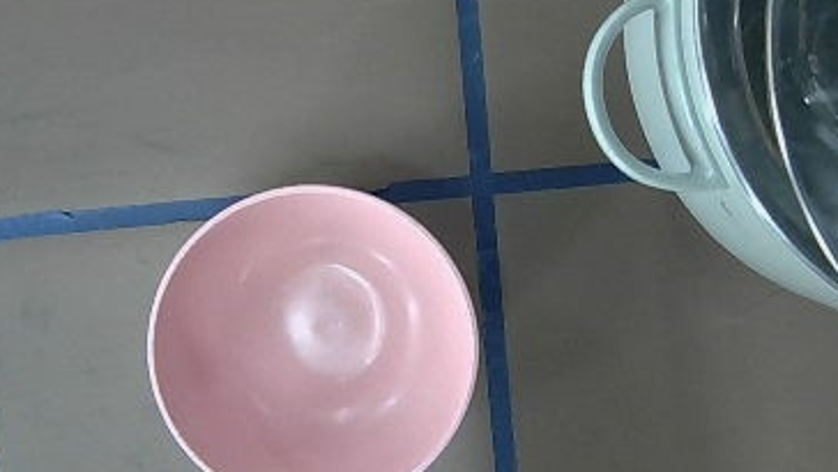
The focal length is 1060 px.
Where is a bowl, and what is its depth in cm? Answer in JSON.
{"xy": [316, 346], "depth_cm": 47.8}
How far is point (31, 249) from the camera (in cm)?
48.3
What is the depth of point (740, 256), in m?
0.422
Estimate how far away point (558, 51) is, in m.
0.475
